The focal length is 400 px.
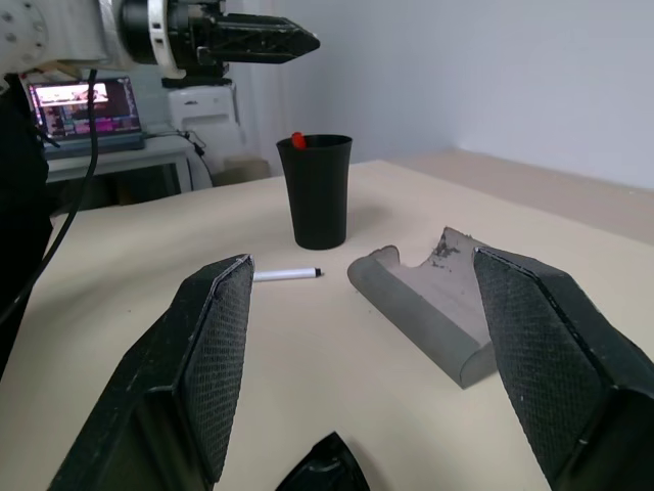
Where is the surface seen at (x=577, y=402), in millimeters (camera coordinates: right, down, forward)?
(40, 25, 63)

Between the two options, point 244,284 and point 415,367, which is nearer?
point 244,284

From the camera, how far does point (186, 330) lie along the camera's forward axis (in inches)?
2.61

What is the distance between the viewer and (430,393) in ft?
0.816

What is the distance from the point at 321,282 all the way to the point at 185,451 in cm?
31.8

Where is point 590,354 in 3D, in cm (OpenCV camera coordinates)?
(4.0, 1.6, 6.1)

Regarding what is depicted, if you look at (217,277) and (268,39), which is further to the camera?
(268,39)

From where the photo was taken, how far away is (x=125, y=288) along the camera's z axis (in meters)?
0.392

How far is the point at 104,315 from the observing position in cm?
35.3

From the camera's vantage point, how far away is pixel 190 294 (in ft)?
0.247

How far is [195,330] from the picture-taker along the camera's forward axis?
0.067m

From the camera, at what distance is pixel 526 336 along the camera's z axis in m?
0.076

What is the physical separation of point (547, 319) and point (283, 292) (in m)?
0.313

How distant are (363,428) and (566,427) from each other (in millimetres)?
179

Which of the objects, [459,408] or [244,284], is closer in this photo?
[244,284]

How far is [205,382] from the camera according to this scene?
0.067 metres

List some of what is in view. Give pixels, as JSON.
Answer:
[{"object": "laptop", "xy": [81, 109]}]

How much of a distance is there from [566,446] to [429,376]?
0.206m
